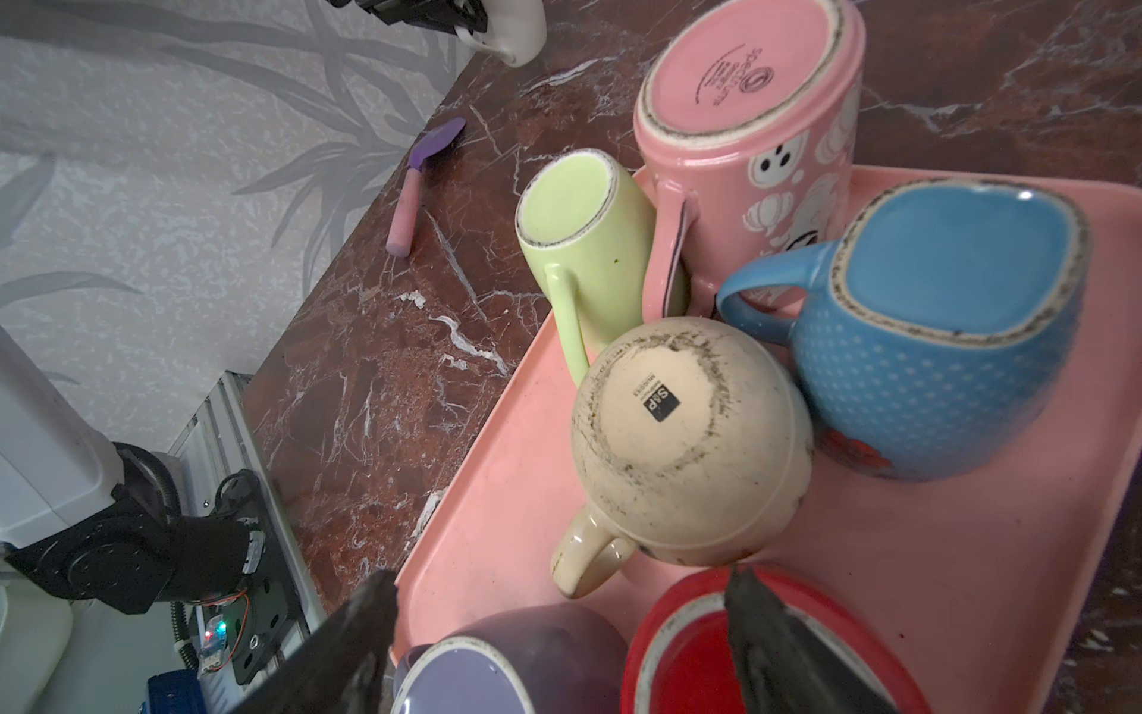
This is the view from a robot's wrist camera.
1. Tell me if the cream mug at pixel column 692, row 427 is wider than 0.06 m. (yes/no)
yes
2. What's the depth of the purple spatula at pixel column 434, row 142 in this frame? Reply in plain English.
In this image, the depth of the purple spatula at pixel column 434, row 142 is roughly 49.3 cm.
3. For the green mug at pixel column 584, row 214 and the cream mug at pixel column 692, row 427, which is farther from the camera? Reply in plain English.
Between the green mug at pixel column 584, row 214 and the cream mug at pixel column 692, row 427, the greater distance from the camera belongs to the green mug.
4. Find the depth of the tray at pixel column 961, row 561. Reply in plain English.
The depth of the tray at pixel column 961, row 561 is 15.9 cm.
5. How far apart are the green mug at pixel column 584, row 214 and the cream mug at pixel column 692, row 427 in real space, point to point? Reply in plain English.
The 3D distance between the green mug at pixel column 584, row 214 and the cream mug at pixel column 692, row 427 comes to 10.5 cm.
